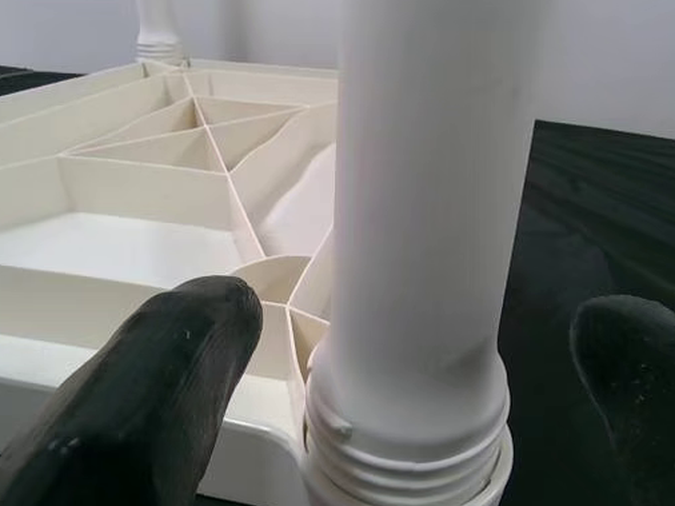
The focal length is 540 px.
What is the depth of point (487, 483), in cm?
12.7
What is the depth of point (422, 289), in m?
0.096
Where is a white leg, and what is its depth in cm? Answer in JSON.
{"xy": [159, 44], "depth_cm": 53.5}
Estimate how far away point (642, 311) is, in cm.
8.5
